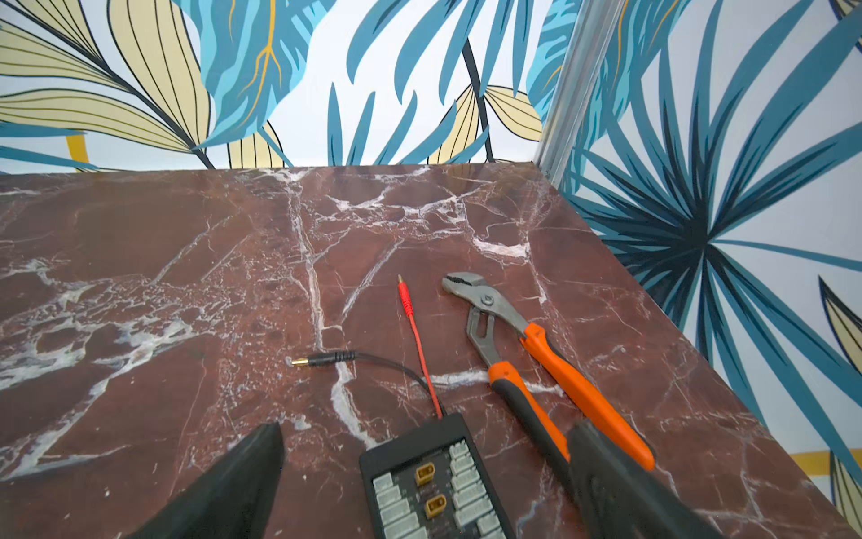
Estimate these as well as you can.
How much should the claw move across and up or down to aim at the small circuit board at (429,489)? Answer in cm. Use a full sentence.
The lateral and vertical move bringing the gripper in line with the small circuit board is 0.3 centimeters to the right and 9.2 centimeters down.
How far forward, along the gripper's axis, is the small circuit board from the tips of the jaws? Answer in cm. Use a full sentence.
In the pointing direction, the distance still to close between the jaws and the small circuit board is 3.7 centimeters.
